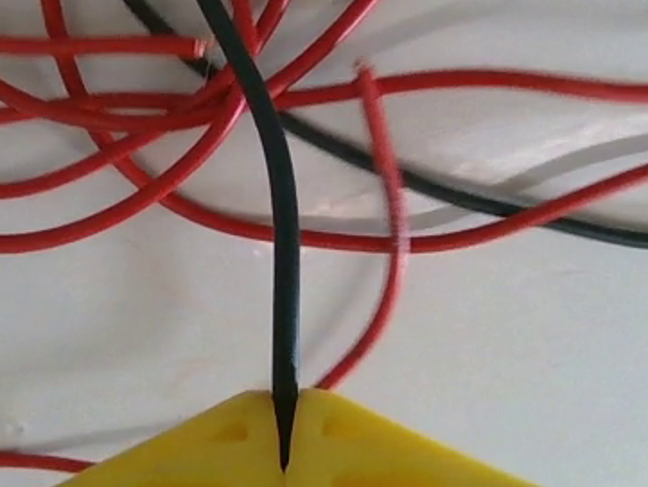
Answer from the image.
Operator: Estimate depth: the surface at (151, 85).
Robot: about 0.122 m
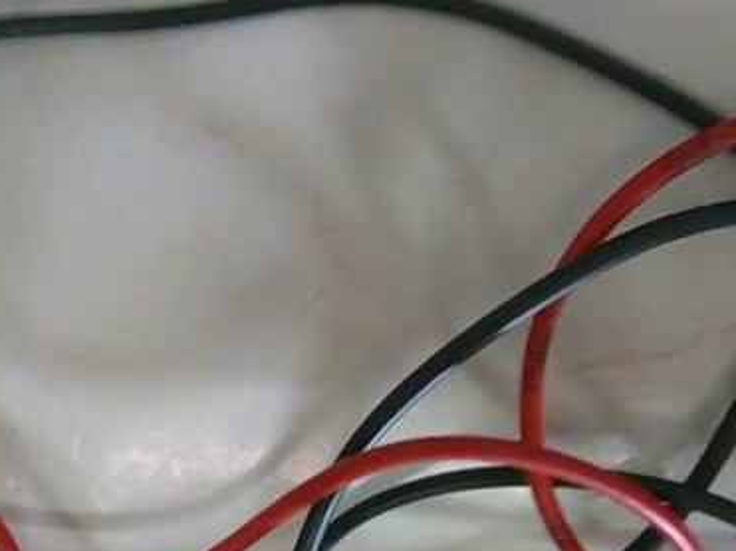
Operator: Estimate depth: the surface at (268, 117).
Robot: about 0.111 m
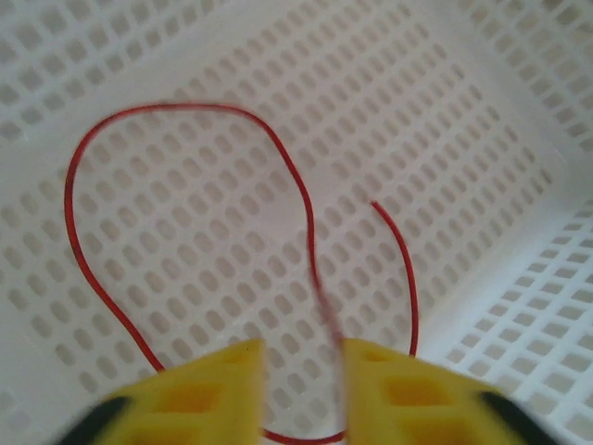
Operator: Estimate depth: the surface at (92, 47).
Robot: about 0.152 m
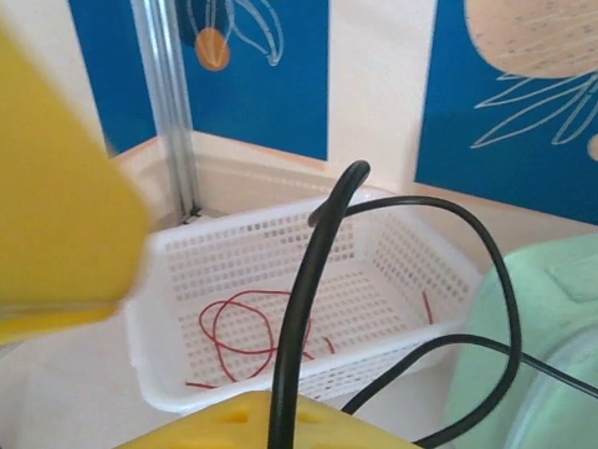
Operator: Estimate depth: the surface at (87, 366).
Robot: about 0.541 m
